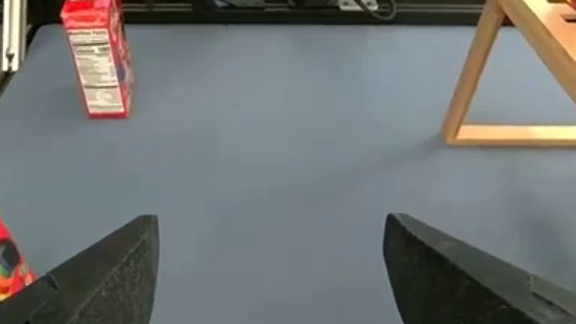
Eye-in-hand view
<question>At what distance from the camera does the spot at pixel column 276, row 225 appear?</question>
<answer>around 41.2 centimetres</answer>
<question>What depth would a depth sensor at the camera report for the spot at pixel column 352, row 157?</question>
<answer>around 47.6 centimetres</answer>
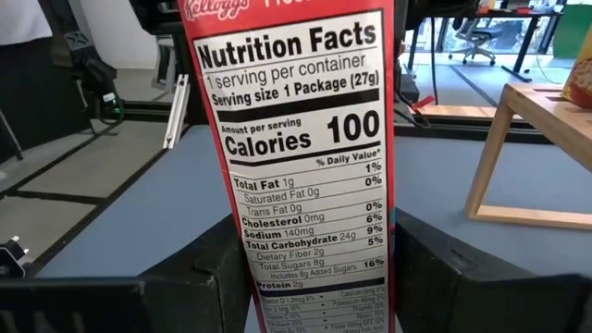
<question>At what distance from the camera does the spot at pixel column 193, row 92 appear?</question>
<answer>around 62.1 centimetres</answer>
<question>What depth would a depth sensor at the camera report for the spot at pixel column 60, row 82?</question>
<answer>around 272.4 centimetres</answer>
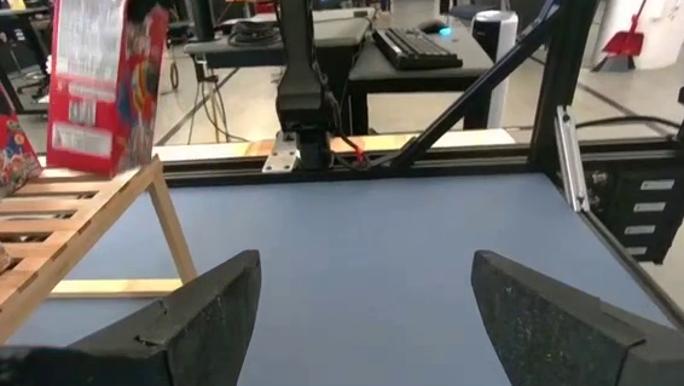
<question>At what distance from the camera does the spot at pixel column 27, row 50 appear?</question>
<answer>around 391.8 centimetres</answer>
<question>What depth would a depth sensor at the camera report for the spot at pixel column 359, row 252?</question>
<answer>around 47.5 centimetres</answer>
